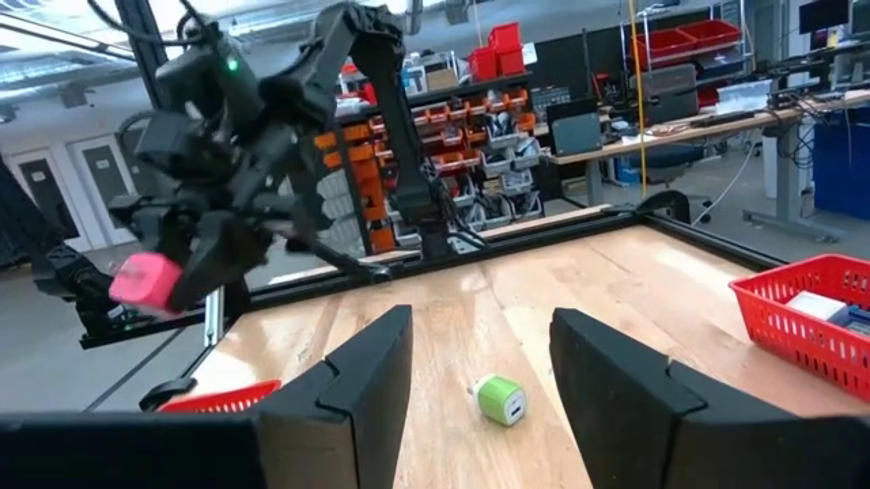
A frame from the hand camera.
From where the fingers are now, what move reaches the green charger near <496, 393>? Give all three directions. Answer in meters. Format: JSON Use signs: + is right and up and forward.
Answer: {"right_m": 0.038, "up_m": -0.181, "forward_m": 0.200}
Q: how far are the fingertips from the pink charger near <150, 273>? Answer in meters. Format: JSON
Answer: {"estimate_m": 0.291}
